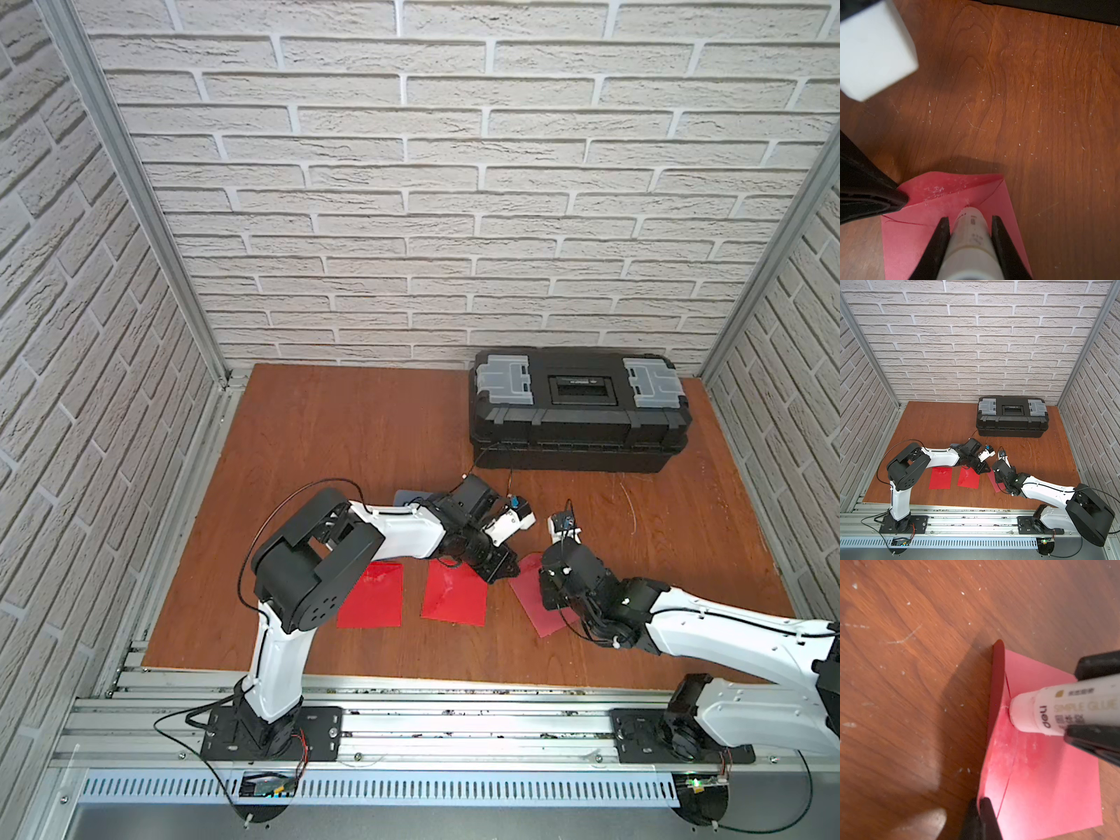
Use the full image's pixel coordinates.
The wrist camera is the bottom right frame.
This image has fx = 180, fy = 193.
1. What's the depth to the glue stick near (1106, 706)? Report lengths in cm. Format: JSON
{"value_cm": 6.8}
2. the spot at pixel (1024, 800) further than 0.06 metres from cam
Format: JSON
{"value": true}
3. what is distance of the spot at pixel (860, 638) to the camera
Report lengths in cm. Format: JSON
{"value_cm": 8.5}
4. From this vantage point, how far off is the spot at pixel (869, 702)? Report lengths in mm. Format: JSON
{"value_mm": 83}
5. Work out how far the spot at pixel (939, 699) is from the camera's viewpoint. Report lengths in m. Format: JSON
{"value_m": 0.099}
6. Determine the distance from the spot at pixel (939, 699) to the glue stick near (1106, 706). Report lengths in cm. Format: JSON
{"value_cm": 7.5}
